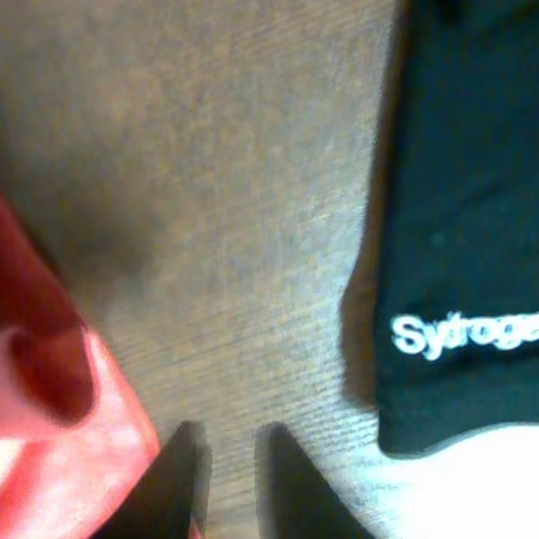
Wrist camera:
Along the gripper's pointing direction, the white logo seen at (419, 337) lies ahead of the fingertips by 3.4cm.
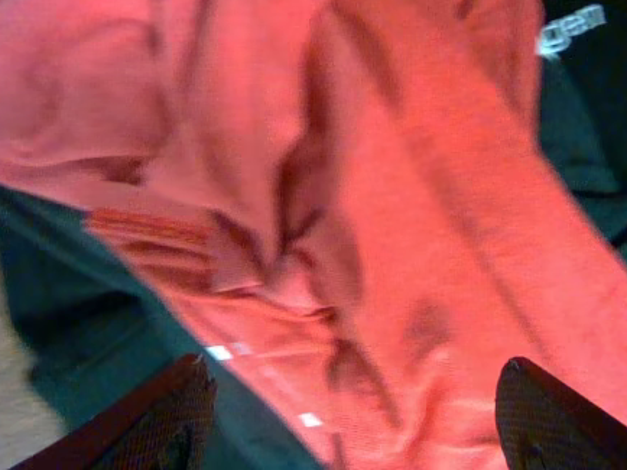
Along the gripper's pointing direction, the cloth seen at (265, 101) lies ahead of the fingertips by 6.1cm.
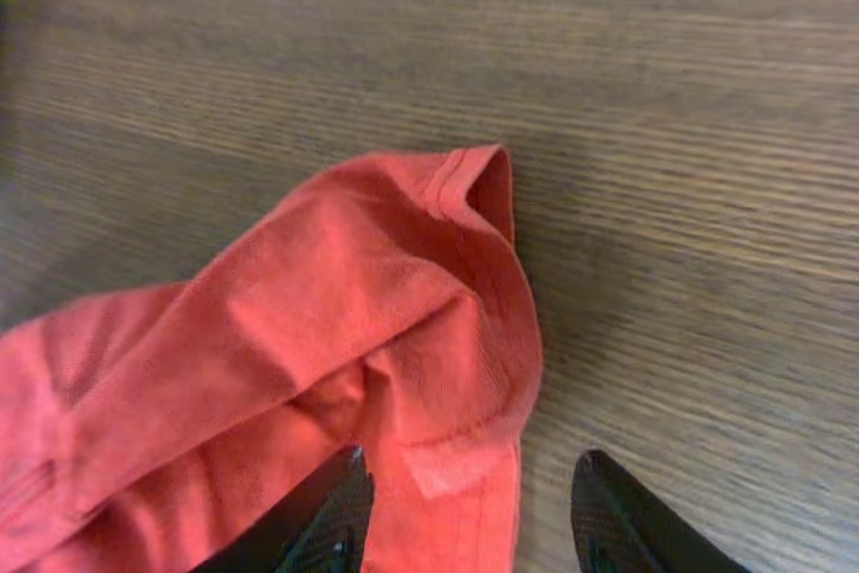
Along the gripper's pointing direction, the cloth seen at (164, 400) lies ahead of the fingertips by 3.3cm.
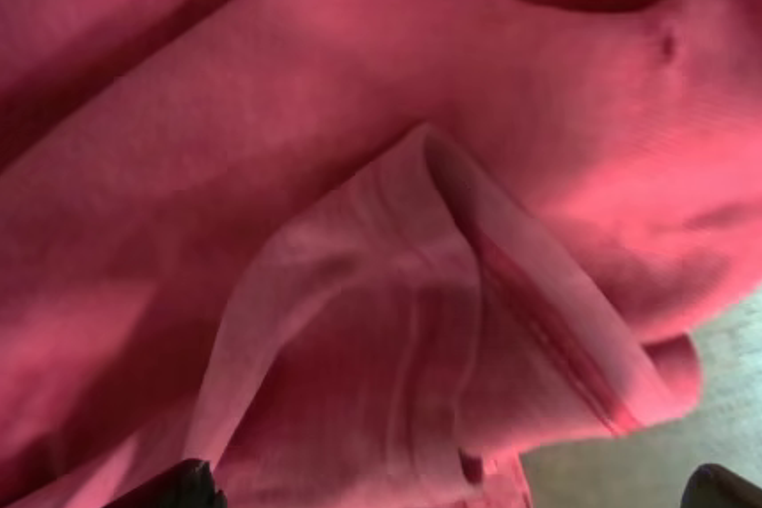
Along the gripper's pointing direction, the cloth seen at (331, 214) lies ahead of the fingertips by 3.4cm.
